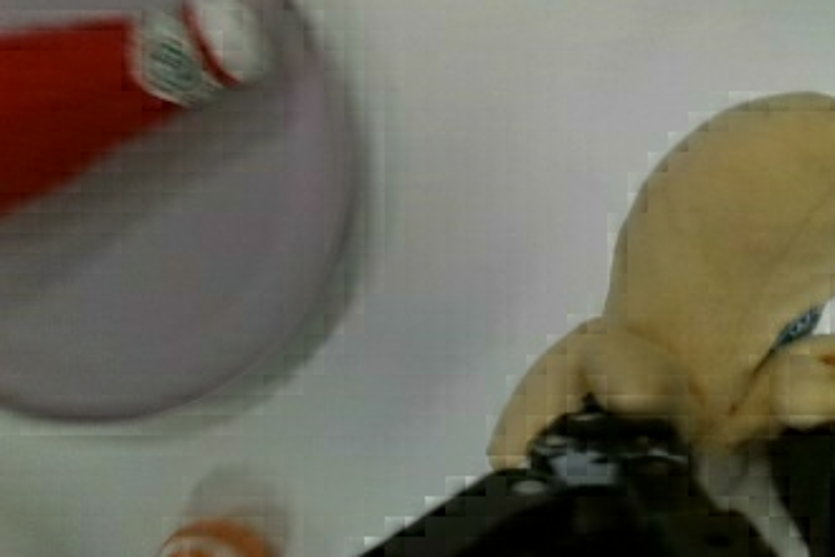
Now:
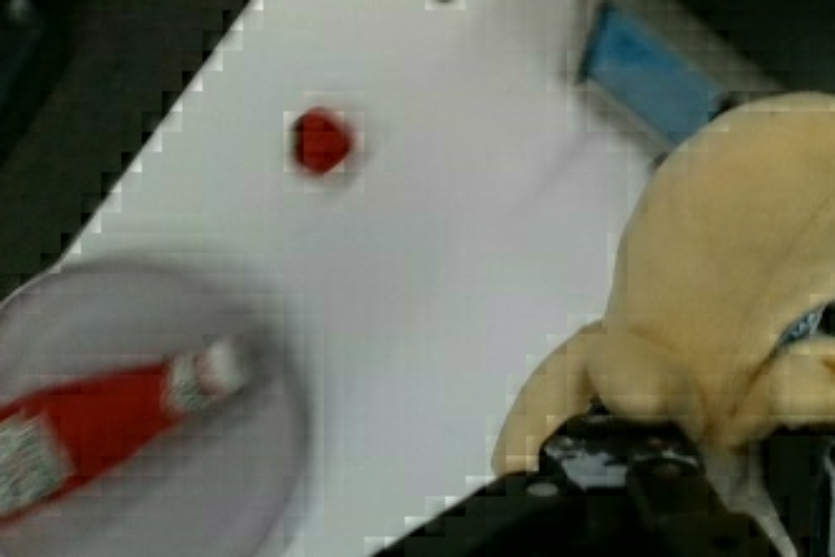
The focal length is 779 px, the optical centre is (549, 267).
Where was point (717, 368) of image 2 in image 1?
moved
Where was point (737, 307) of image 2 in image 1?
moved
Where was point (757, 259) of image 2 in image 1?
moved
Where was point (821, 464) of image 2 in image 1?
on the gripper
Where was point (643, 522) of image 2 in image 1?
on the gripper
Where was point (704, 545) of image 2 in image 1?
on the gripper
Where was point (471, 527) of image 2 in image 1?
on the gripper
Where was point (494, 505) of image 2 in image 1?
on the gripper
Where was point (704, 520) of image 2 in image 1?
on the gripper
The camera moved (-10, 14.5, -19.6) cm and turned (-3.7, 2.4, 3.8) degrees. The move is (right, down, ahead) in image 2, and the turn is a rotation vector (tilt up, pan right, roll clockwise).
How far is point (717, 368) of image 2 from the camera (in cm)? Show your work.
Same point in image 1: it moved, so can't triangulate
Depth ~ 15.1 cm
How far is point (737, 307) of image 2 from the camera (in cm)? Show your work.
Same point in image 1: it moved, so can't triangulate
Depth ~ 15.1 cm
